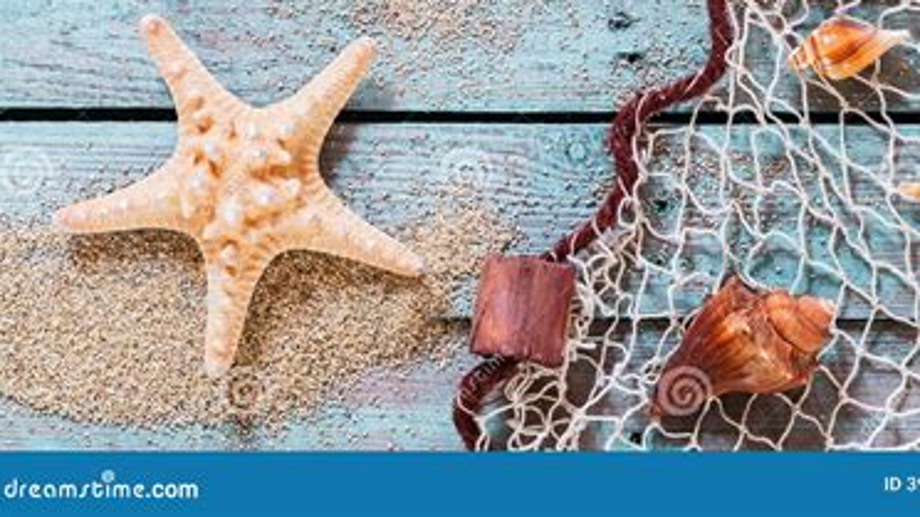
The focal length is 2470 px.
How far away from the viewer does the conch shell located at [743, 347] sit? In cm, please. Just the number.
97.6
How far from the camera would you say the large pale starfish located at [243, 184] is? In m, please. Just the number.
0.991
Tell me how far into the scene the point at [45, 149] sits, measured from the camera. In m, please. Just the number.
1.026
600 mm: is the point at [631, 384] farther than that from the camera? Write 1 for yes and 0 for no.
1
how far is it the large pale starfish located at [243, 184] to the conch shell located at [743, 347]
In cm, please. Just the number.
21.0
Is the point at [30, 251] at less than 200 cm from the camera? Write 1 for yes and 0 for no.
1
